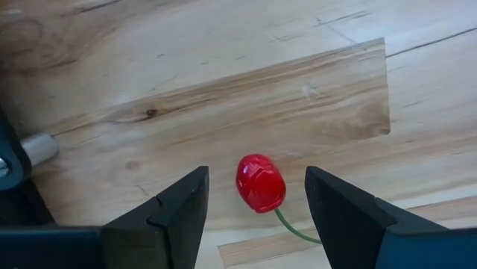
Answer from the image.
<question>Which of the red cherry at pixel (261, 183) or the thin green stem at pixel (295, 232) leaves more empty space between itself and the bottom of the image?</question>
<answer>The red cherry.</answer>
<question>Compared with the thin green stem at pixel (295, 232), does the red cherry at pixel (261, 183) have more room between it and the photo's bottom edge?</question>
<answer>Yes.</answer>
